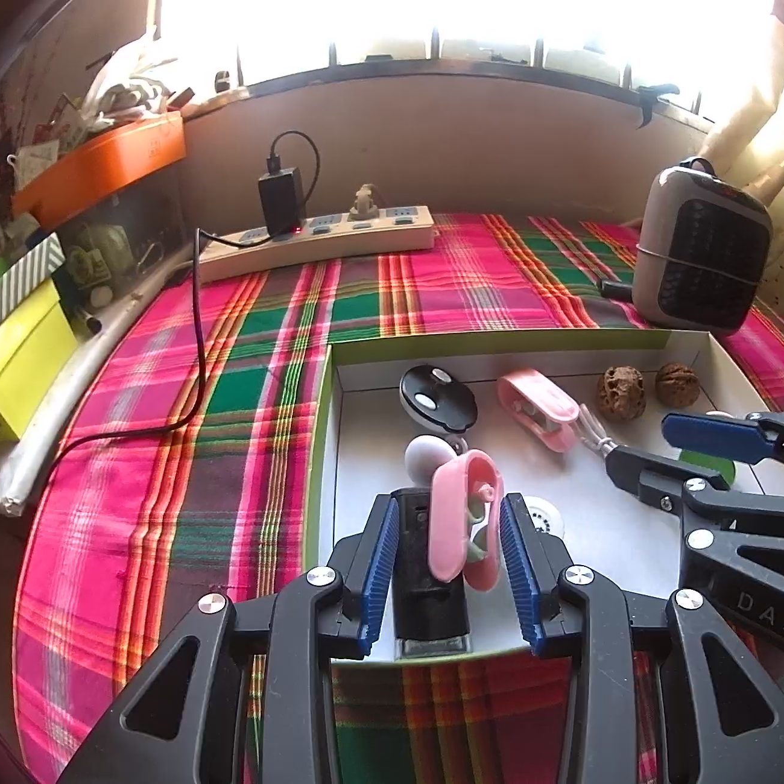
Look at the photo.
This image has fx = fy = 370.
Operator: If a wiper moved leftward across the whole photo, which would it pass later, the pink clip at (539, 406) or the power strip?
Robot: the power strip
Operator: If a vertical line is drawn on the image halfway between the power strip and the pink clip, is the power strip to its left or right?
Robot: left
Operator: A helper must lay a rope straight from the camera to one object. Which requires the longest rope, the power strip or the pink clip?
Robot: the power strip
